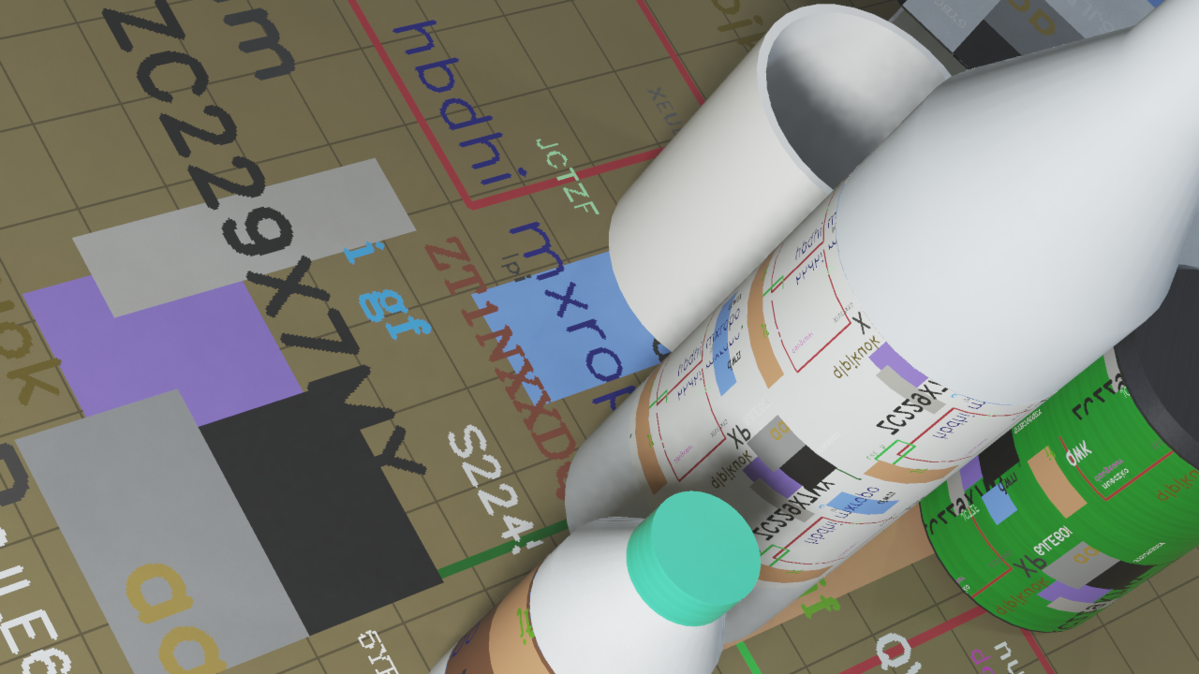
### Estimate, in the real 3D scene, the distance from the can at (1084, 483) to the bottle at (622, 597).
about 186 mm

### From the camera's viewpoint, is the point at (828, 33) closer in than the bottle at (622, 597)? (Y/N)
N

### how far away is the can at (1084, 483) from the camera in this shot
about 756 mm

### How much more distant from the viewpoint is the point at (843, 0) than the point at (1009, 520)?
about 143 mm

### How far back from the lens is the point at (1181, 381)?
about 740 mm

